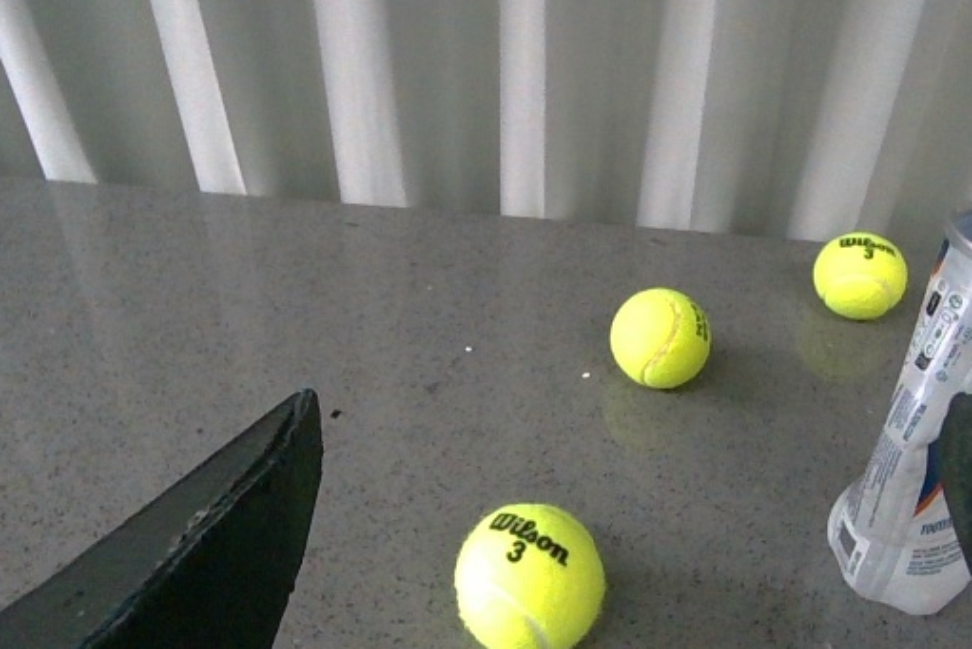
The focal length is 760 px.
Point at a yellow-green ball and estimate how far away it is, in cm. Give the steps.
Pixel: (860, 273)
Edge pixels: (815, 275), (906, 275)
Apparent span = 906 - 815 = 91 px
True span ~ 6.7 cm
Depth = focal length * true span / apparent span = 760 * 6.7 / 91 = 56.0 cm
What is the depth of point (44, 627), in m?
0.06
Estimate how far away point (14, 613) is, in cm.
6.2
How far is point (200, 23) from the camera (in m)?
0.63
